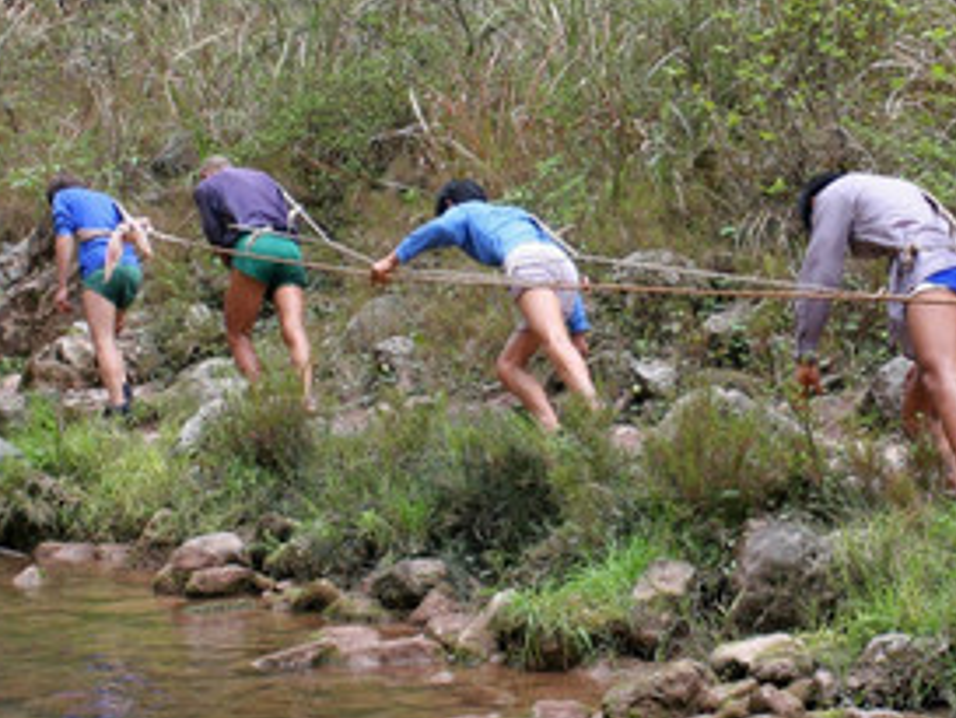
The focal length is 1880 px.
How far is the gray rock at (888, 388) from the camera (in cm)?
736.9
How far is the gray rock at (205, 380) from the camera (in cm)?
957.8
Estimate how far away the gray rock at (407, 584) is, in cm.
644.1
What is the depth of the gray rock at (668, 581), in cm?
576.6
